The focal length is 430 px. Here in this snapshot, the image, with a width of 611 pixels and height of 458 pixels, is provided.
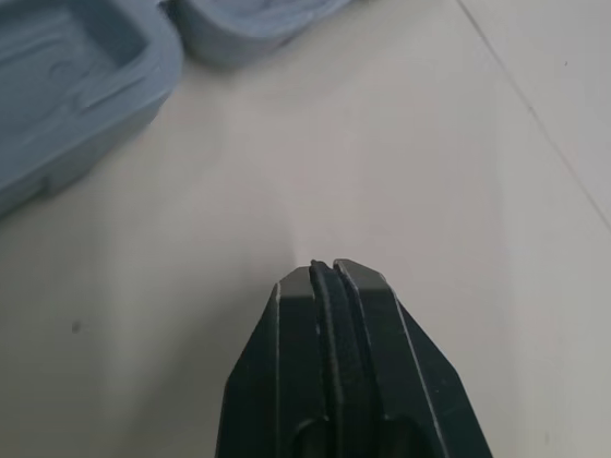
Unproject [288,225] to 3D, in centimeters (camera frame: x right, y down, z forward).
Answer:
(-0.5, -0.1, 11.5)

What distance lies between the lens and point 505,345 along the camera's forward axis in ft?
0.46

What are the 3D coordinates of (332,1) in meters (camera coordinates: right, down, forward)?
(0.007, -0.063, 0.118)

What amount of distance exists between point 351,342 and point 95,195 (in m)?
0.07

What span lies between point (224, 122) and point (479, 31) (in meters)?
0.13

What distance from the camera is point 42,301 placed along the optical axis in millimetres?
87

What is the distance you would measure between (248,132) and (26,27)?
5.4 cm

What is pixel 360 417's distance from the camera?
57mm

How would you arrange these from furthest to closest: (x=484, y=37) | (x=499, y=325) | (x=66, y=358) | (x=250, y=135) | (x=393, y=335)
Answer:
(x=484, y=37) → (x=499, y=325) → (x=250, y=135) → (x=66, y=358) → (x=393, y=335)

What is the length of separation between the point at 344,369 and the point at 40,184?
0.226 feet

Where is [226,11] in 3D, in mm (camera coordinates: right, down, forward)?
(-19, -51, 100)

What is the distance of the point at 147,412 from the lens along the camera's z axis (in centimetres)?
8.9

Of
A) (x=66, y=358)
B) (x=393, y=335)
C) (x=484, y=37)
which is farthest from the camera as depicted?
(x=484, y=37)

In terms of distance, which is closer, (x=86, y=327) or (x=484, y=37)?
(x=86, y=327)

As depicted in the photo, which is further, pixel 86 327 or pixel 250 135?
pixel 250 135

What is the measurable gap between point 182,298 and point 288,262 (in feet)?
0.09

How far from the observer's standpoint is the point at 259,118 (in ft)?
0.39

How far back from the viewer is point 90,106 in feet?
0.27

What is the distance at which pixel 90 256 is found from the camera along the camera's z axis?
93 mm

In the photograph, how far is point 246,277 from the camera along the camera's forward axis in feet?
0.35

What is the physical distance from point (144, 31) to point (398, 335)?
7.7 centimetres

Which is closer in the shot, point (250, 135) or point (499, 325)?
point (250, 135)

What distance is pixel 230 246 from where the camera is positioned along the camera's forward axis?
107mm
